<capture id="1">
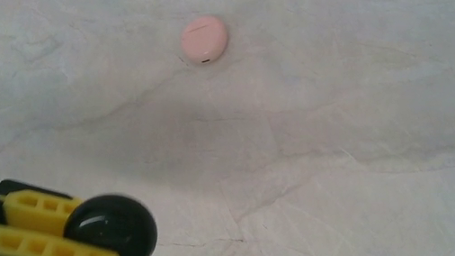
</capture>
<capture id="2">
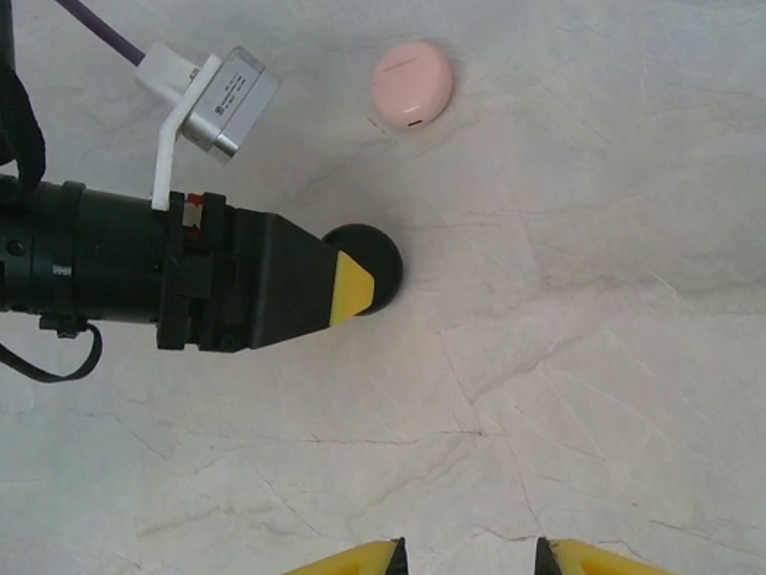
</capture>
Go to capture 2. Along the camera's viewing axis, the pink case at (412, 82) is 32 cm out.
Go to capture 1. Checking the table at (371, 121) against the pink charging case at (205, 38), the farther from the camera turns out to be the pink charging case.
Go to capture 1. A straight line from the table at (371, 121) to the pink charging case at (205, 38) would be 18 cm long.
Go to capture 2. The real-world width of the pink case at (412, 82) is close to 5 cm.
